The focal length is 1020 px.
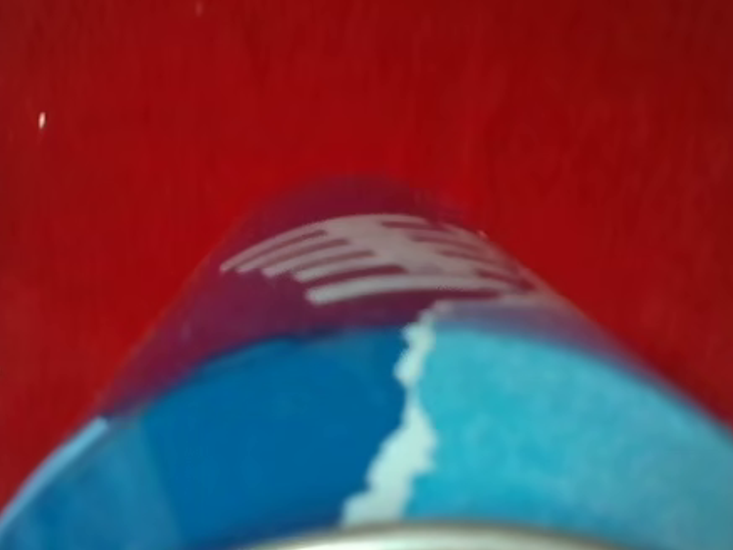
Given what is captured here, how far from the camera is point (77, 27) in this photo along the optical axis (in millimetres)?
367

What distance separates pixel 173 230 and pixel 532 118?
13.8cm

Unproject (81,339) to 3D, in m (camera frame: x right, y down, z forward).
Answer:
(-0.105, 0.024, 0.374)

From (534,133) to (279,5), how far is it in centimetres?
10.4

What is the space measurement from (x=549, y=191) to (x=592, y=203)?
0.02 meters

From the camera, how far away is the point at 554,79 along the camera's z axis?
0.38m

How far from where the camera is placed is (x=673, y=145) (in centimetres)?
38.2

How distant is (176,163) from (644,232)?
0.17 m

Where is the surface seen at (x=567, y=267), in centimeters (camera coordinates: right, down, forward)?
(7.5, -0.3, 38.3)

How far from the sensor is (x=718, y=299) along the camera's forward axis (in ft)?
1.27

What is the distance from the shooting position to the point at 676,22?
37.9cm

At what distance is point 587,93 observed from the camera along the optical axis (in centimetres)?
37.9

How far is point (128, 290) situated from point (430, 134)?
0.12 metres

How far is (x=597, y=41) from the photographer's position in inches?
14.89

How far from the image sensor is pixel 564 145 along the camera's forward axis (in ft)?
1.25

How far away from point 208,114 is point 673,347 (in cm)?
19.3

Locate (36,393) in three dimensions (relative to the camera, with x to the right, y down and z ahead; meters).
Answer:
(-0.122, 0.044, 0.374)

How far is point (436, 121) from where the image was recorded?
37.7 centimetres
